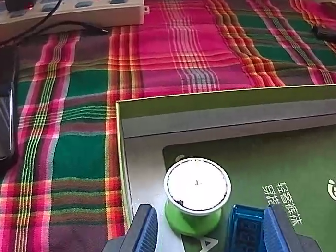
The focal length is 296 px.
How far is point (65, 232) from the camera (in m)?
0.152
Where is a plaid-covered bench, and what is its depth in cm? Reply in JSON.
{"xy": [27, 194], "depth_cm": 16.3}
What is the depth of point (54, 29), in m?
0.286
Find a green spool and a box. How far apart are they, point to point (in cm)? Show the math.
Green spool: pixel (197, 201), depth ≈ 14.2 cm
Box: pixel (257, 105), depth ≈ 21.2 cm
Offset in the image plane ≈ 6.8 cm
Depth offset = 21.2 − 14.2 = 7.0 cm
Straight-line distance = √(offset in the image plane² + depth offset²) = √(6.8² + 7.0²) = 9.8 cm
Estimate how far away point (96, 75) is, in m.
0.245
